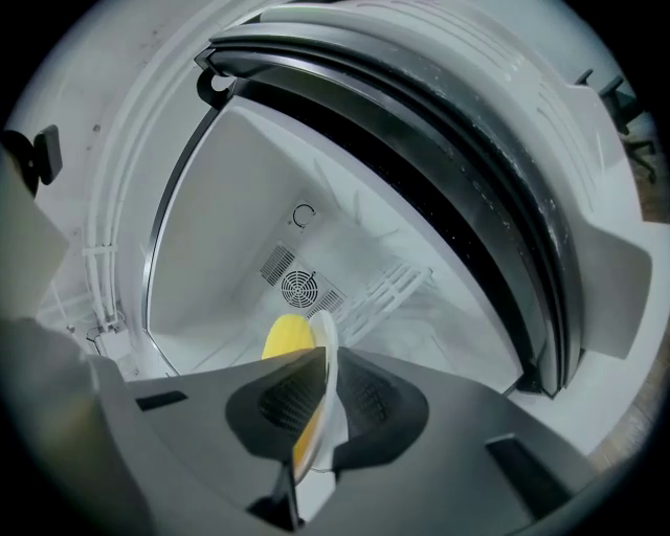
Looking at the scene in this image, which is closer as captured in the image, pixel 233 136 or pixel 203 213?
pixel 233 136

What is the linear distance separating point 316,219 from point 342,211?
56 mm

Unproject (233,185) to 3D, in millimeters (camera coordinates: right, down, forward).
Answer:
(-127, -107, 174)

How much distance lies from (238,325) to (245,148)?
36.1 cm

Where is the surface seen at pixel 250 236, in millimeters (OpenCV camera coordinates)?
(-161, -63, 292)

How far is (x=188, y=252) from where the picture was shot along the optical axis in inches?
7.18

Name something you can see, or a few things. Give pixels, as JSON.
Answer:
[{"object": "plate", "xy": [329, 345]}, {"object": "corn", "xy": [286, 341]}]

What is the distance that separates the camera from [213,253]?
23.2 cm

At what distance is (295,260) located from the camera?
1.081 feet

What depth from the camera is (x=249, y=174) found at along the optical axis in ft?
0.591

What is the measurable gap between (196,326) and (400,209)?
15.55 inches

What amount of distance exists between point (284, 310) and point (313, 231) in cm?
19.0

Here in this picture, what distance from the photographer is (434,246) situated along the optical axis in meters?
0.102

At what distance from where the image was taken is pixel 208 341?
0.834 ft

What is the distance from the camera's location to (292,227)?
0.321 meters

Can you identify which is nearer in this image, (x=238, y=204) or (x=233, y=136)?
(x=233, y=136)

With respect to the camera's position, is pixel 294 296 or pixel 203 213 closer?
pixel 203 213

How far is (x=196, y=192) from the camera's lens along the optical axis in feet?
0.443
